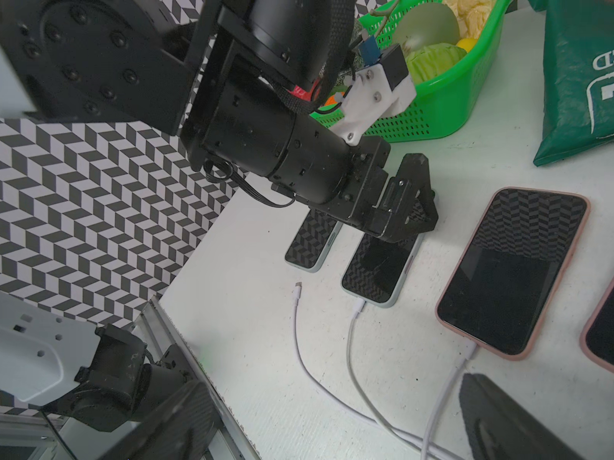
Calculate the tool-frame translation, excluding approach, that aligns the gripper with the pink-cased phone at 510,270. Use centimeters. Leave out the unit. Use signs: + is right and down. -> +17.2, +3.5
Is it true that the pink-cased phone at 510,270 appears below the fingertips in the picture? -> no
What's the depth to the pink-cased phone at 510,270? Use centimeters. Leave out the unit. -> 22.1
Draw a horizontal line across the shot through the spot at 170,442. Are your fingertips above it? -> yes
